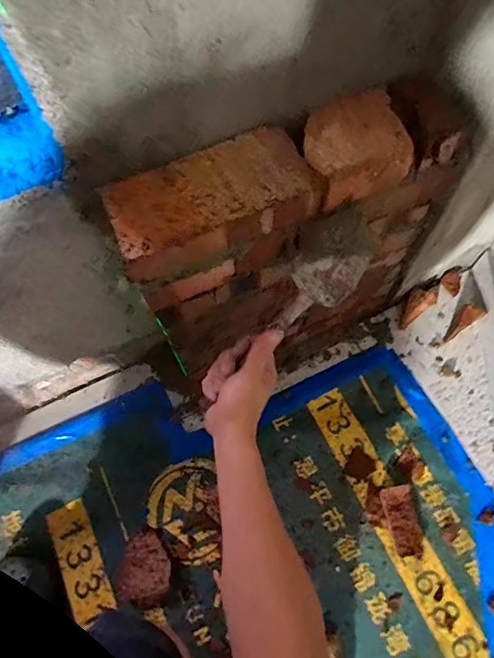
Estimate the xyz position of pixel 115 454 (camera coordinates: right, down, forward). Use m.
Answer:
(-0.239, 0.228, 0.842)

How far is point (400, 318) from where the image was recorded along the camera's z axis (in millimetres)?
912

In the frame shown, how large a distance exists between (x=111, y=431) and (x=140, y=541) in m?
0.206

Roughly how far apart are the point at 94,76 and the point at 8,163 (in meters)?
0.138

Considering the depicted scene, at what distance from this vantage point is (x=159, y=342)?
0.897 m

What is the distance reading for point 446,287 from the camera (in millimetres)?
940

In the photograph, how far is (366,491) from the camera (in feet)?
2.613

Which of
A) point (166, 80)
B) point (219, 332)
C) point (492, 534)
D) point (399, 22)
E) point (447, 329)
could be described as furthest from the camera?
point (447, 329)

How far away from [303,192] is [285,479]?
52.2cm

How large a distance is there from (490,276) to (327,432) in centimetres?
44.5

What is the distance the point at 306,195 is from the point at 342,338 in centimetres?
47.4

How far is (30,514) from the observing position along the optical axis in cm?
80.0

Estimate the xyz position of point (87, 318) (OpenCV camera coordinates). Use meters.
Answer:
(-0.240, -0.016, 0.698)

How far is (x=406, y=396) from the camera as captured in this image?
2.812ft

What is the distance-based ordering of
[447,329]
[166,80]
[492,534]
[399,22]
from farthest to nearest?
[447,329] → [492,534] → [399,22] → [166,80]

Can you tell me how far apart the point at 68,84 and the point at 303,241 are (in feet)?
0.975

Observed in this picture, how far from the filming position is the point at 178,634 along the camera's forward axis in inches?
28.66

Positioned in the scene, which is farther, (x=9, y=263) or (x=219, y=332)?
(x=219, y=332)

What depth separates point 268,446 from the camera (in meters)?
0.829

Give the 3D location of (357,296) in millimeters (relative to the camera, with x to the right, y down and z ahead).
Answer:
(198, -59, 827)

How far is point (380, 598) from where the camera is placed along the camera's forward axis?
735 mm

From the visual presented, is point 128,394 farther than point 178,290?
Yes

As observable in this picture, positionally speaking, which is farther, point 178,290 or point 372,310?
point 372,310
